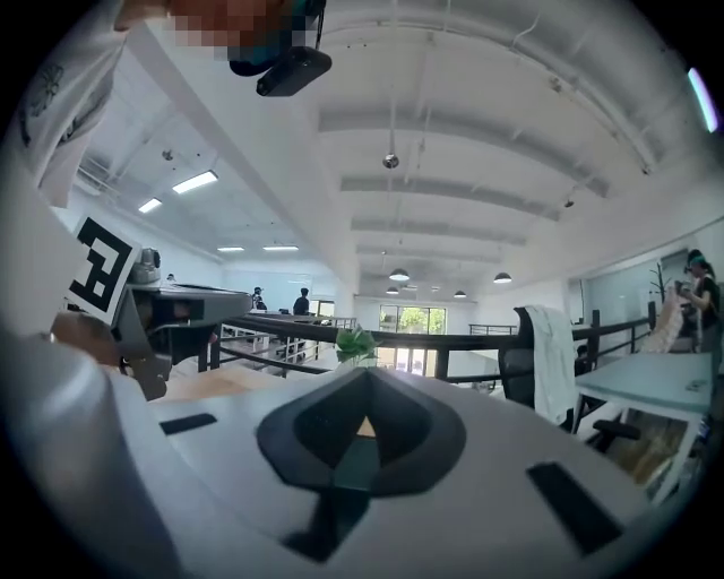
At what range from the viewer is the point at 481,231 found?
4.382 metres

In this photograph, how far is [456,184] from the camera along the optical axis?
2.986 meters

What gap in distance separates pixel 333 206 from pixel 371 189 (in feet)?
2.964

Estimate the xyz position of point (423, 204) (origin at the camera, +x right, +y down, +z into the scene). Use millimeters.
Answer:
(1336, -1913, 3696)

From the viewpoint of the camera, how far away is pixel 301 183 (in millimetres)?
2044

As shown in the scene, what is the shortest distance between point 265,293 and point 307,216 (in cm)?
454.8

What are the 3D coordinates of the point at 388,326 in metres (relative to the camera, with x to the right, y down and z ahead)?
(0.846, 1.597, 6.510)

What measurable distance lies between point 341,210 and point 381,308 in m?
3.964

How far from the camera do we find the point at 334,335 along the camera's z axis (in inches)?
34.33

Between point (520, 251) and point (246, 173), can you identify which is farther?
point (520, 251)

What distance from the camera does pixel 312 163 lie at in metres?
2.252

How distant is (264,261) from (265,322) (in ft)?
20.097

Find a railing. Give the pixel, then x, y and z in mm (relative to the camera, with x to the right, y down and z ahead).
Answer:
(453,340), at (433, 280, 785)

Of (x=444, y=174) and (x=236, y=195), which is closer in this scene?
(x=444, y=174)

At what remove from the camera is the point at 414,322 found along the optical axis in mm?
6417

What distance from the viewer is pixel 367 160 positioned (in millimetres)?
2652

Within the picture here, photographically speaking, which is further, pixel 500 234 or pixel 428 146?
pixel 500 234

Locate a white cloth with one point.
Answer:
(549, 351)

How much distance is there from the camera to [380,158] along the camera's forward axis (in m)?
2.601
